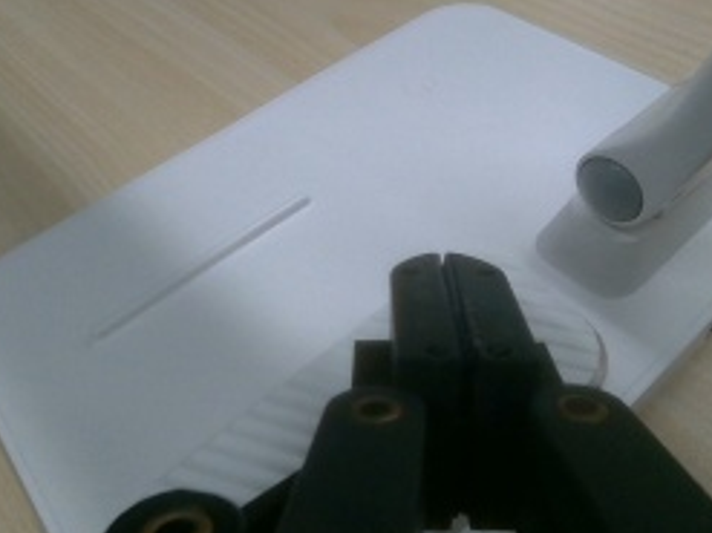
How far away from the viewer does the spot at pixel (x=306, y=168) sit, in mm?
About 159 millimetres from the camera.
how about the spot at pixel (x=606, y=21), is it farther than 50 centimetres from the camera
No.
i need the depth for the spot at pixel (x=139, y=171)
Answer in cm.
Depth: 18.4 centimetres.
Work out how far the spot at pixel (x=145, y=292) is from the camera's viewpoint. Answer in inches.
Roughly 5.5 inches.
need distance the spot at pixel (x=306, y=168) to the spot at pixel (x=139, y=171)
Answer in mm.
Approximately 56 millimetres.
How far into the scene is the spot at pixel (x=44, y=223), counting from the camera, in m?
Depth: 0.175 metres.
